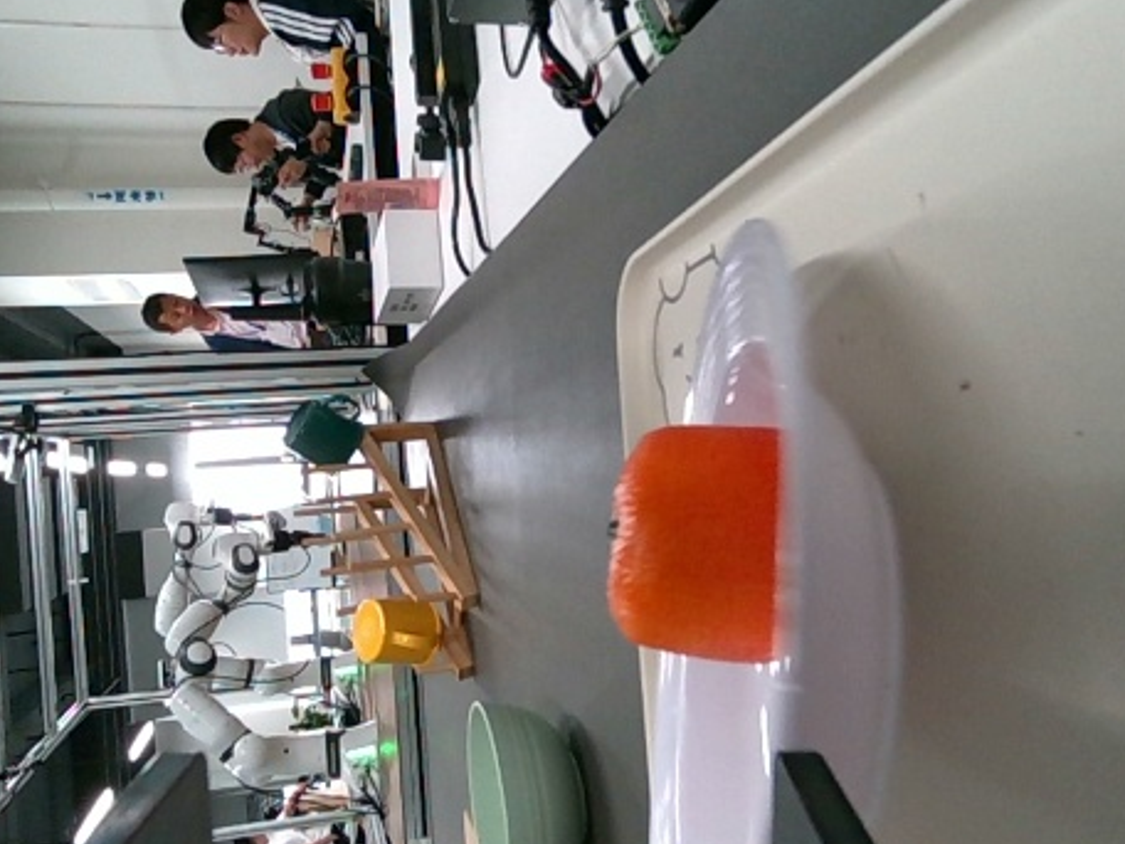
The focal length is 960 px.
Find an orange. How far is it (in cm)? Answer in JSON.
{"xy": [701, 541], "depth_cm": 23.5}
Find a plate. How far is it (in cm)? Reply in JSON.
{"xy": [729, 393], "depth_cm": 27.6}
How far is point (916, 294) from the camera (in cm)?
24.0
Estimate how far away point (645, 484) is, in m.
0.246
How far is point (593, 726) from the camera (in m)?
0.562
